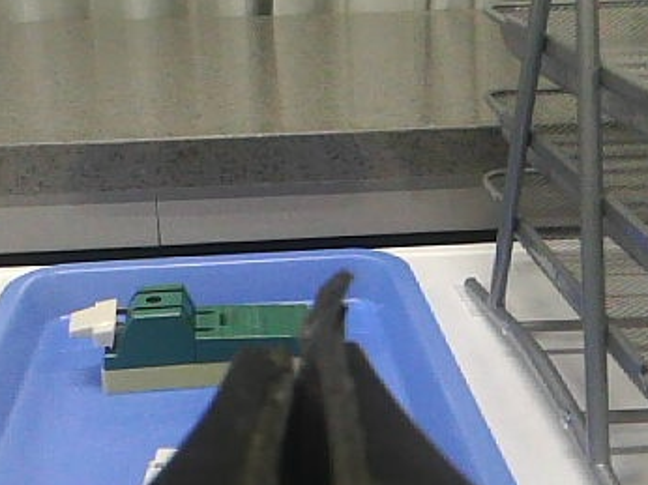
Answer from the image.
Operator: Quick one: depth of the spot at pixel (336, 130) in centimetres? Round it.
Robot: 68 cm.
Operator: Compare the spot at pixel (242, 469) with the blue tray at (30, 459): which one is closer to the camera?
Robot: The spot at pixel (242, 469).
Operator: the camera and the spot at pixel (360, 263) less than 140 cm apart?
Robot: Yep.
